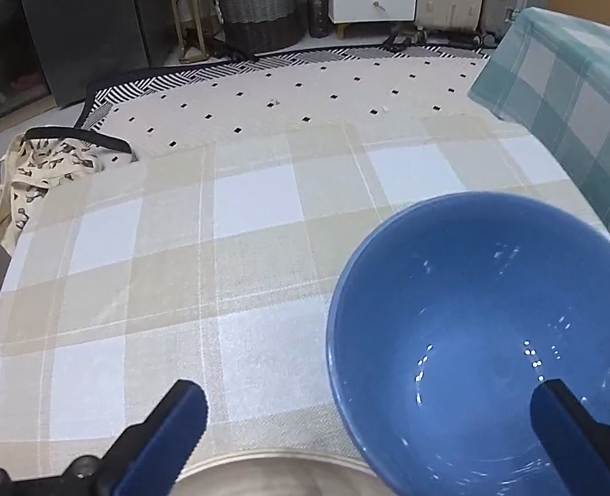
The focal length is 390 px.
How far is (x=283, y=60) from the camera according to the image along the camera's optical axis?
1.34 m

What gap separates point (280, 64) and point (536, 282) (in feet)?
4.43

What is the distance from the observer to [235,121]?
1083 millimetres

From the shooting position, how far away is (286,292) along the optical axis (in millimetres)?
271

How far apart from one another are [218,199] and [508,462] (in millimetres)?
300

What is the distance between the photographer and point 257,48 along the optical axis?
1.41 meters

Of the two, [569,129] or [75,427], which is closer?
[75,427]

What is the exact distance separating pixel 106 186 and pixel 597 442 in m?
0.44

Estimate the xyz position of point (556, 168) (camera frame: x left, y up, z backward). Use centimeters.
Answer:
(-25.7, 8.7, -33.3)

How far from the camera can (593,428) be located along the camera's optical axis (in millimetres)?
64

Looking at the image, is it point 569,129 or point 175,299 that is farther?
point 569,129

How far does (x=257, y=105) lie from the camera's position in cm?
112.9

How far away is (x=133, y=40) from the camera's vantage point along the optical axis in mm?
1253

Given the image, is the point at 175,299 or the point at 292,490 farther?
the point at 175,299

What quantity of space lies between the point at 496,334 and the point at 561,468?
140 mm

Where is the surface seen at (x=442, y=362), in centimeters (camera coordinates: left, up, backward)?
(-7.4, -6.3, -19.6)

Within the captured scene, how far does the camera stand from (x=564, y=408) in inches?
2.97
